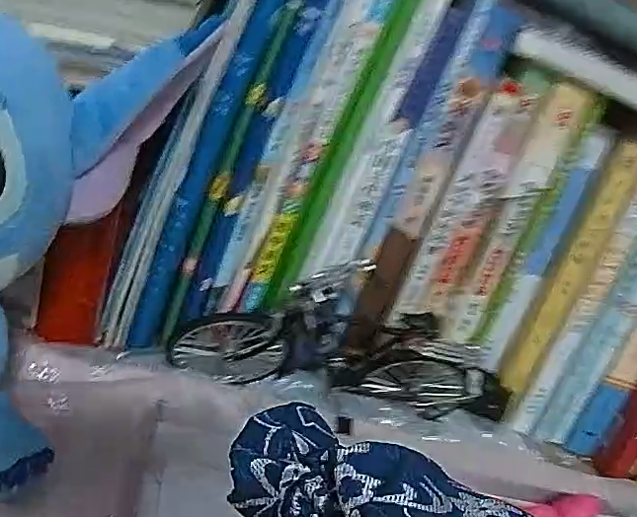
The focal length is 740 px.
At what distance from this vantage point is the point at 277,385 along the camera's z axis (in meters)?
0.410

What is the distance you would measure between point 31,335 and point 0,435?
0.099 metres

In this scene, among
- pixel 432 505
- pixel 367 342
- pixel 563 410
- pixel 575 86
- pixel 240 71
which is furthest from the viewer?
pixel 563 410

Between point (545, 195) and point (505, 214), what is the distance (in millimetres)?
27

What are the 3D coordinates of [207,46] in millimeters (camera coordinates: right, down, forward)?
(-46, -87, 293)

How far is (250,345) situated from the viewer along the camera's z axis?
0.395m

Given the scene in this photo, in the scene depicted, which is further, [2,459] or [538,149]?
[538,149]

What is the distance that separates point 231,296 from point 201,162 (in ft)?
0.244

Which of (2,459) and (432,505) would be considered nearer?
(432,505)

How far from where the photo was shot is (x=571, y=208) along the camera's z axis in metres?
0.436

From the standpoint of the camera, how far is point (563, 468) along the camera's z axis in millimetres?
456

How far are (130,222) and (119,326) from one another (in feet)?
0.196

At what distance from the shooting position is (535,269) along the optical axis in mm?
450

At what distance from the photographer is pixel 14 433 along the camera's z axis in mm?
282

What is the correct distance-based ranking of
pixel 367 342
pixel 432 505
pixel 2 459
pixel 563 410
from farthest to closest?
pixel 563 410 > pixel 367 342 > pixel 2 459 > pixel 432 505

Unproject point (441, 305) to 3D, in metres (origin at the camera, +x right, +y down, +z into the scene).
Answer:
(0.075, 0.028, 0.446)

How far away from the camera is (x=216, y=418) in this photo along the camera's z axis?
0.337 m

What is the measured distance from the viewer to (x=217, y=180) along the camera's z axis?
38.1cm

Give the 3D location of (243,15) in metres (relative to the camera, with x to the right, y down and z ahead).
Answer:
(-0.038, -0.119, 0.345)

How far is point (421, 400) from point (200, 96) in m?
0.214

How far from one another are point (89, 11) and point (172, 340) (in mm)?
177

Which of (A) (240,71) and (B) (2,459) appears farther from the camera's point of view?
(A) (240,71)

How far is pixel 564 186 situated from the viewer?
425mm
